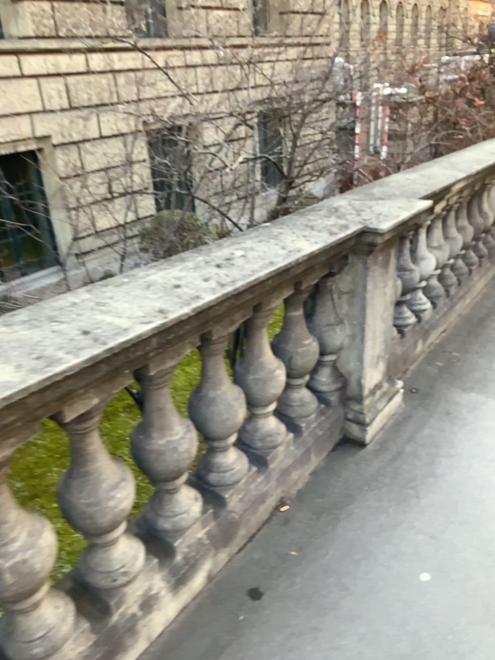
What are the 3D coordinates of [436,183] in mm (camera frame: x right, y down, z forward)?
(926, -683, 2664)

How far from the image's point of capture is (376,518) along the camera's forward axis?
6.82 feet

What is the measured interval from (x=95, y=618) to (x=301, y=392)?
1095 millimetres

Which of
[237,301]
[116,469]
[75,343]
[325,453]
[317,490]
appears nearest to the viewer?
[75,343]

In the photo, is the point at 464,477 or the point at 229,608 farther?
the point at 464,477

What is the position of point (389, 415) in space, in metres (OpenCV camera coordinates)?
(0.71, 0.46, 2.69)

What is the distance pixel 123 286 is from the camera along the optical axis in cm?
141

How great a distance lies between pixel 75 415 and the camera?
4.14 ft

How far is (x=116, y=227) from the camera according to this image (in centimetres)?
261

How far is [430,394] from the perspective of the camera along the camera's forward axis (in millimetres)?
2889

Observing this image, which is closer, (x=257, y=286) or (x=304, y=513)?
(x=257, y=286)

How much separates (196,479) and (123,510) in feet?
1.35

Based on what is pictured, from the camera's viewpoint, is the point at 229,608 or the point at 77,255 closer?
the point at 229,608

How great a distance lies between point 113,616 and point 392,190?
2.04m

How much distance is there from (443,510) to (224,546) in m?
0.87

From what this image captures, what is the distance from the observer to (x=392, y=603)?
5.73ft

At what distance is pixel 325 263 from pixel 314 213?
33 cm

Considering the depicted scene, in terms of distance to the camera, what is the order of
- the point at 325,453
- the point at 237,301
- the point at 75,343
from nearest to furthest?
1. the point at 75,343
2. the point at 237,301
3. the point at 325,453

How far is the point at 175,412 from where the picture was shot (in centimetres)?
201

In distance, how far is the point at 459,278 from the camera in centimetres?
368

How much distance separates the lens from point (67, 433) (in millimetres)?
1342

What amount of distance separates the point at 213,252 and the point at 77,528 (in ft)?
2.86

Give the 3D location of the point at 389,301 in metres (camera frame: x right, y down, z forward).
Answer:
(0.74, -0.11, 2.81)
